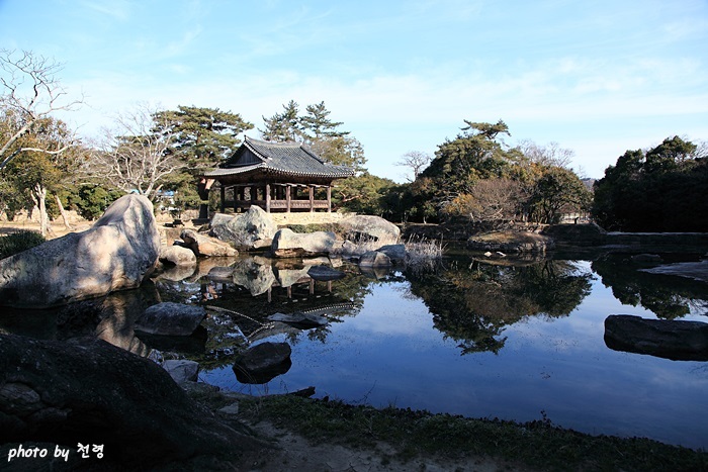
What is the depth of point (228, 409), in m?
4.000
